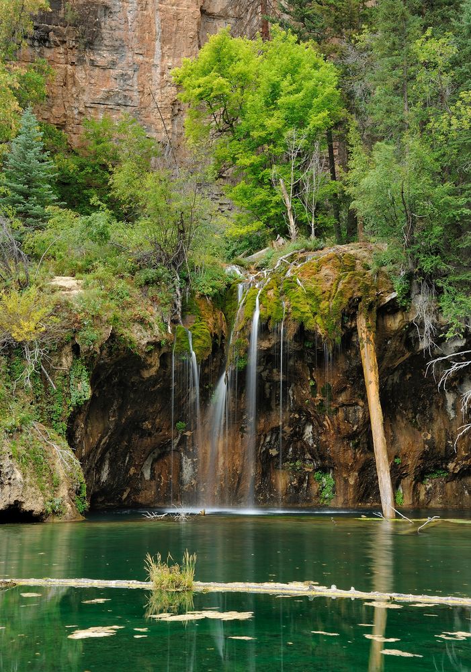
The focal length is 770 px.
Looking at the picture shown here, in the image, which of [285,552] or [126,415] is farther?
[126,415]

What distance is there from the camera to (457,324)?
79.4ft

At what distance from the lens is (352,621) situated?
8375 millimetres

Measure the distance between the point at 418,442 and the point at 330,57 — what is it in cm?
2154

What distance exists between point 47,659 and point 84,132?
37.6 metres

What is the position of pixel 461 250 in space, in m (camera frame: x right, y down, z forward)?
(7.79, -2.92, 26.39)

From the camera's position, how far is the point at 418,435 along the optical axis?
27156mm

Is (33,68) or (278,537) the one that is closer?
(278,537)

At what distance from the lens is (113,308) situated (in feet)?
76.7

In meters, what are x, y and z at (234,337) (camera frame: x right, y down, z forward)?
(-0.02, 0.03, 25.56)

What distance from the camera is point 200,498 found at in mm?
26188

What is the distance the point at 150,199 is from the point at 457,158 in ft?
34.7

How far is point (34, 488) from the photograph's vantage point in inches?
755

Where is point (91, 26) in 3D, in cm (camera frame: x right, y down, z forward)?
(-795, -1710, 4241)

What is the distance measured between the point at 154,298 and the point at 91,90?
21.3 meters

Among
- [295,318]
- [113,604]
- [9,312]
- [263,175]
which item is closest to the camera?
[113,604]

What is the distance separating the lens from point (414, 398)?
89.2 feet

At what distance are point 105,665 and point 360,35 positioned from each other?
31887mm

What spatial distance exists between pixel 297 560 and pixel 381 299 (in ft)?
45.3

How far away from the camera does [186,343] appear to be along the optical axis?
25234 mm

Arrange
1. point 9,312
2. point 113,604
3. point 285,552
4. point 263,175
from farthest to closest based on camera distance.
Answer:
point 263,175
point 9,312
point 285,552
point 113,604

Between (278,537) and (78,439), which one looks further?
(78,439)

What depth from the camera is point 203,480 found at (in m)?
26.2
